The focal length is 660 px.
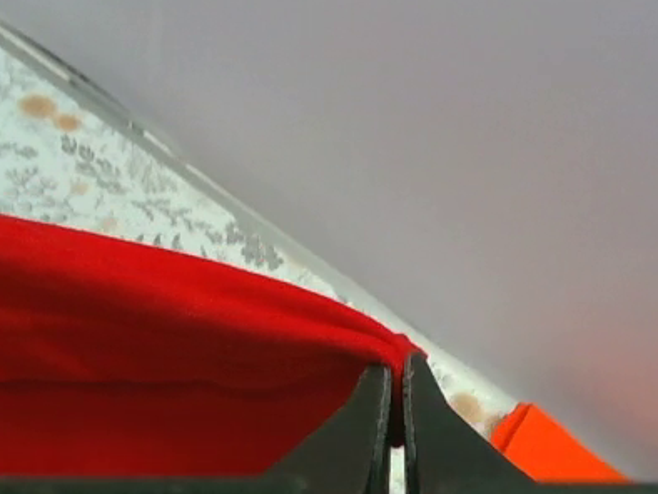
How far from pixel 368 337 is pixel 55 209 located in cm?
66.4

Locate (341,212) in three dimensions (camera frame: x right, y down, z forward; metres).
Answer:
(0.015, -0.038, 0.743)

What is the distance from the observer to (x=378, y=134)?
65.6 cm

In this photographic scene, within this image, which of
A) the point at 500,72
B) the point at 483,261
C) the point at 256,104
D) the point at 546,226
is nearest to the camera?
the point at 500,72

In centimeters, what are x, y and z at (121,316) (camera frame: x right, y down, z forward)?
(-4.9, 1.7, 16.2)

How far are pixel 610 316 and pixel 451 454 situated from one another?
1.908 ft

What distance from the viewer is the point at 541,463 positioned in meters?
0.62

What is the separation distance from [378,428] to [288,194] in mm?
690

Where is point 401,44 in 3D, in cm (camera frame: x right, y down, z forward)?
(6.5, -17.9, 58.8)

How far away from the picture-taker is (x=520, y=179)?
0.59m

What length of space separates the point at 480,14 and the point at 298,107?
0.764 ft

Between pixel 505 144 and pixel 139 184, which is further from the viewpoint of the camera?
pixel 139 184

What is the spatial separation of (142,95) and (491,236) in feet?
1.53

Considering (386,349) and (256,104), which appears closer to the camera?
(386,349)

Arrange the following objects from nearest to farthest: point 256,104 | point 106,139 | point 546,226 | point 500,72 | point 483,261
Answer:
point 500,72, point 546,226, point 483,261, point 256,104, point 106,139

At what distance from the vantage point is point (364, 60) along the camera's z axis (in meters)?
0.62

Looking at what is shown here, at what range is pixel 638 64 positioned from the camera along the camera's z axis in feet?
1.56

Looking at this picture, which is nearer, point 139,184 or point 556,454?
point 556,454

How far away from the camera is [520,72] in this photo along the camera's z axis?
535 millimetres

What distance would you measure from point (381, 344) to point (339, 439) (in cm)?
5.4

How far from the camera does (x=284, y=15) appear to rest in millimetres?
648

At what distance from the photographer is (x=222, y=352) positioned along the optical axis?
157mm

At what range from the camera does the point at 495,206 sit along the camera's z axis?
61.9 cm
